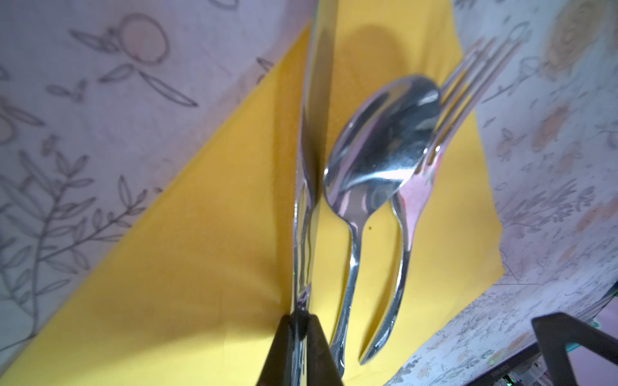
Would the NumPy slice img[:, img.shape[1] // 2:] include the part of the napkin at <172, 315>?
No.

Which gripper side, right or left, should face away from the fork at <462, 93> for a sideways push, as the camera sees it?
Left.

